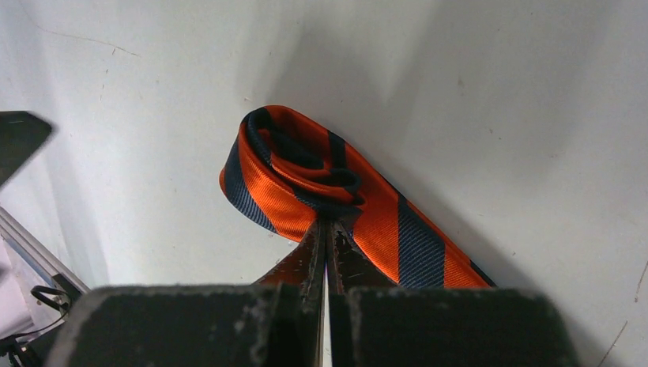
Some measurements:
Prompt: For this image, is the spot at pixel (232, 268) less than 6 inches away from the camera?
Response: No

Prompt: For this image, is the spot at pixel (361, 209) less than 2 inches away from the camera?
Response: No

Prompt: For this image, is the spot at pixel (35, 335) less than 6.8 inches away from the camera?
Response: No

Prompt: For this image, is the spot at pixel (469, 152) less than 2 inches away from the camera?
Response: No

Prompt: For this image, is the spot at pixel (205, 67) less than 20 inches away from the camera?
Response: Yes

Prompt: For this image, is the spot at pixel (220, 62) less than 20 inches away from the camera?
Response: Yes

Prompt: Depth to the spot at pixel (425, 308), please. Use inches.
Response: About 1.3 inches

